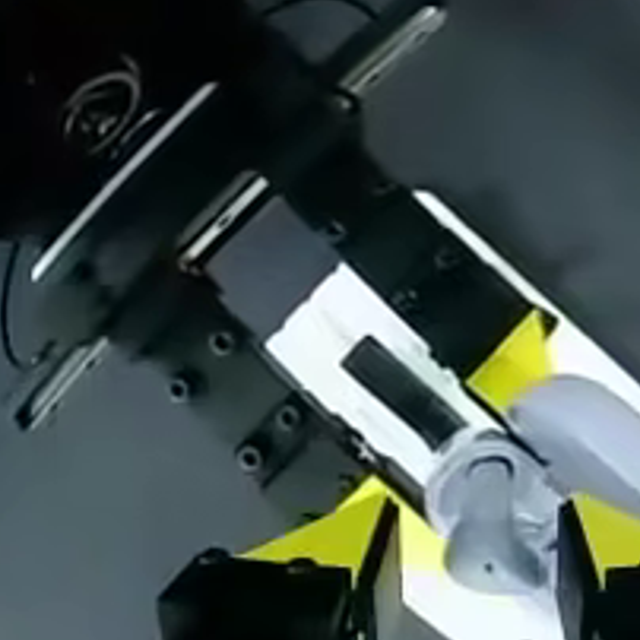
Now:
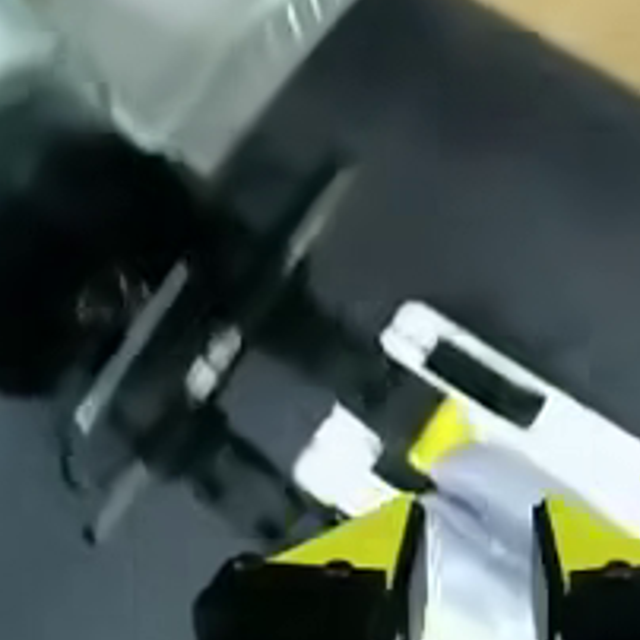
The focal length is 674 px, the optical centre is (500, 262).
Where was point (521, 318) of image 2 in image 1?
[532, 228]
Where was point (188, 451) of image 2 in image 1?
[166, 328]
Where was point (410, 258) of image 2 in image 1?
[424, 142]
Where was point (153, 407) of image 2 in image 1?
[132, 266]
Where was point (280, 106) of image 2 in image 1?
out of view
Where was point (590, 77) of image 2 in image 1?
out of view
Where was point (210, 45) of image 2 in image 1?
out of view
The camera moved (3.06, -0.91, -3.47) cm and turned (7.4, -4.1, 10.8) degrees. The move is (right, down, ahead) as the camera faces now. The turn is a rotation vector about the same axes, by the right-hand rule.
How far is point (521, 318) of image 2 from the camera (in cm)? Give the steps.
Match in image 1: (532, 228)
Lens distortion: small
With the camera's turn undone = (532, 228) rotated by (-7.4, 4.1, -10.8) degrees = (582, 305)
Disparity in x = 582 − 521 = 61 px
Pixels from centre = 582 − 500 = 82 px
Depth = (focal length × move right − pixels from centre × move ahead) / disparity = (674 × 3.06 − 82 × (-3.47)) / 61 = (2062.44 − (-284.54)) / 61 = 2346.98 / 61 = 38.5 cm
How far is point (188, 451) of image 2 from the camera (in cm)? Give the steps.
Match in image 1: (166, 328)
Lens distortion: too large to triangulate
Depth by eye ≈ 16.2 cm
